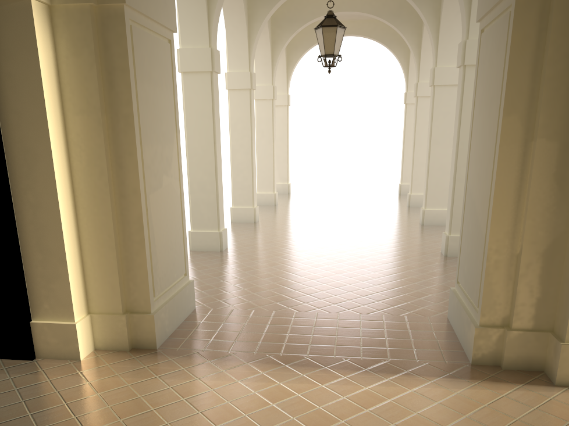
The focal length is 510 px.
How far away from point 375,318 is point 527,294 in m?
2.14

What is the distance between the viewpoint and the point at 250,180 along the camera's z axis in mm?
14551

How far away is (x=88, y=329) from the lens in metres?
5.61

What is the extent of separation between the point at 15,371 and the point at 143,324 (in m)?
1.38

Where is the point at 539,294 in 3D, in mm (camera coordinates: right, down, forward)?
(2546, 813, 5012)

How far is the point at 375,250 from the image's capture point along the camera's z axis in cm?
1094

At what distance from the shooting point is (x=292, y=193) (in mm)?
22466

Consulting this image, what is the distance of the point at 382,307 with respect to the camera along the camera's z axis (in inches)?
282

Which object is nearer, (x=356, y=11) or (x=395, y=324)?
(x=395, y=324)

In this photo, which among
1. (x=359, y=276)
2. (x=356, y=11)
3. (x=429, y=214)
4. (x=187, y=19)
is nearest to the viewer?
(x=359, y=276)

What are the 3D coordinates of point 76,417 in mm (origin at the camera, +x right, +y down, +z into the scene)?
(-1823, 1777, 4244)

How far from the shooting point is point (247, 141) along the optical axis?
14.4m

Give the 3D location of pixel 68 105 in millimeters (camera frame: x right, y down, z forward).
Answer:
(-2185, -1070, 5390)

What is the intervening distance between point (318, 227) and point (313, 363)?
28.2 feet

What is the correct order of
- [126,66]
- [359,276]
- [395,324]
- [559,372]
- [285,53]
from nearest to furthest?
1. [559,372]
2. [126,66]
3. [395,324]
4. [359,276]
5. [285,53]

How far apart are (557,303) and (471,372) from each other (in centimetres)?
109

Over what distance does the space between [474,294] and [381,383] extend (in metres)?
1.53

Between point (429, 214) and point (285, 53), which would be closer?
point (429, 214)

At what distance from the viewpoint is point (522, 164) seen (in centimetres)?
497

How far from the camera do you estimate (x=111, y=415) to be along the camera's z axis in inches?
168

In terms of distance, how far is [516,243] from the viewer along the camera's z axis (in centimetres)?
507

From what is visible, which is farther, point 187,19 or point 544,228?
point 187,19

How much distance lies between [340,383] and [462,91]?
6.95 meters
